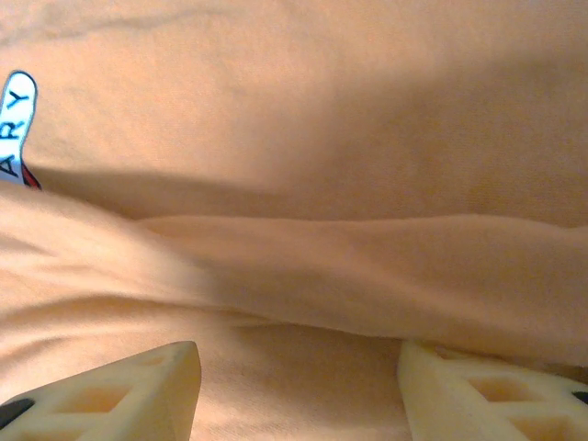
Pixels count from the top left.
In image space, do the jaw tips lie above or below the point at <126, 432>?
above
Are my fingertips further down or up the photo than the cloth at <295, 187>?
down
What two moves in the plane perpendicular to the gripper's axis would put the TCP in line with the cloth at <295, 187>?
0.001 meters to the left, 0.034 meters up
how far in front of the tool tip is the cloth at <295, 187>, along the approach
0.035 meters
